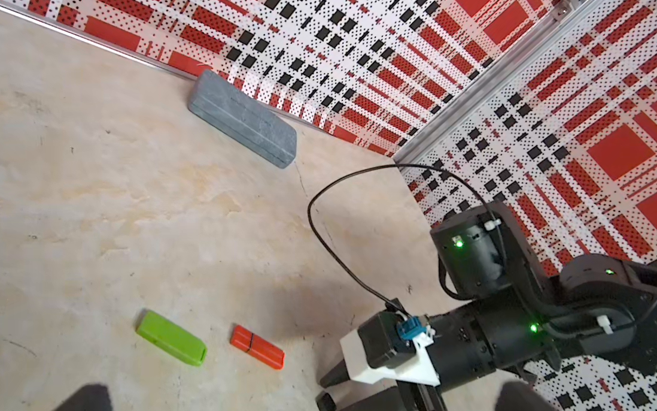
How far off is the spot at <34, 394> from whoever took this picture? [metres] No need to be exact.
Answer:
about 0.25 metres
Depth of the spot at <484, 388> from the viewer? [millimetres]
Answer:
about 636 millimetres
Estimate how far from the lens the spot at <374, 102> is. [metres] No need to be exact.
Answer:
about 0.82 metres
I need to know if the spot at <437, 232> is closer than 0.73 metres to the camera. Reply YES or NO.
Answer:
YES
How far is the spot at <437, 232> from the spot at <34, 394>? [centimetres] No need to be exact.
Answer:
about 33 centimetres
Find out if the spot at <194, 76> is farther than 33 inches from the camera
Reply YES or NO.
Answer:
NO
